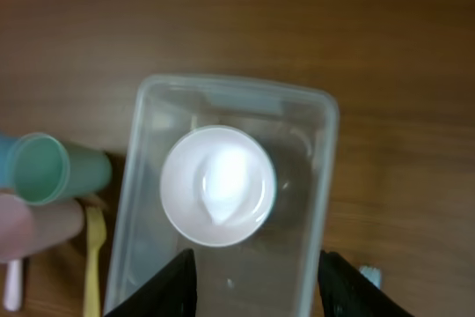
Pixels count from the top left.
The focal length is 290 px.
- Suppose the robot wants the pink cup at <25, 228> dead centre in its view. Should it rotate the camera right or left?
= left
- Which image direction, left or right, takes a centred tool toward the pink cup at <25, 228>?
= left
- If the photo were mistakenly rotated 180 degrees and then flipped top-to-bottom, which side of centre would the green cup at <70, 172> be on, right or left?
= right
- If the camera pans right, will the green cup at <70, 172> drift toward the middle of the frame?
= no
